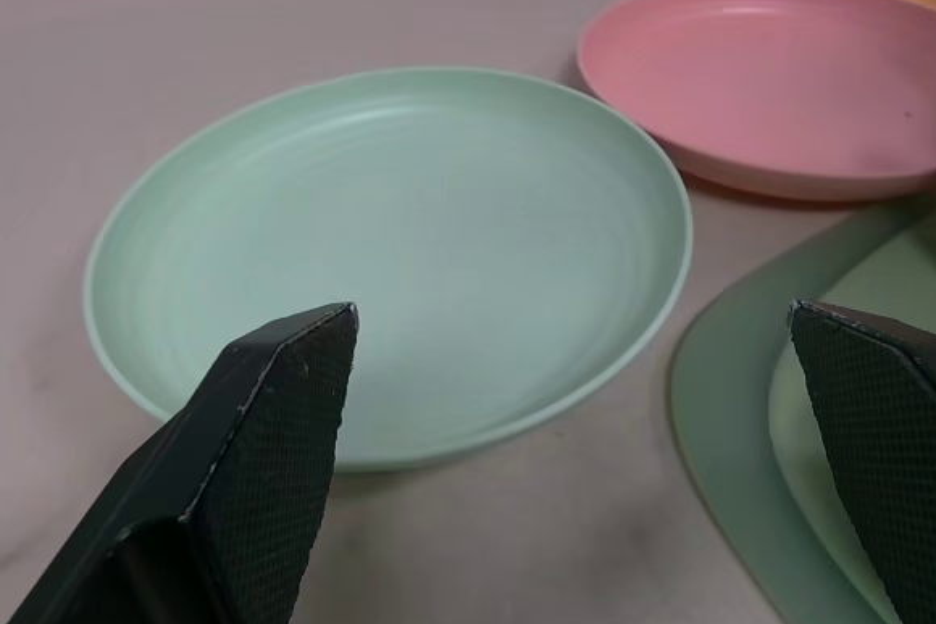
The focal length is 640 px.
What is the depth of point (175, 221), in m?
0.234
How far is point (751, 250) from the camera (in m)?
0.226
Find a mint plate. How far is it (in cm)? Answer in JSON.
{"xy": [389, 250], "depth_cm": 23.0}
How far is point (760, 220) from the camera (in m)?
0.238
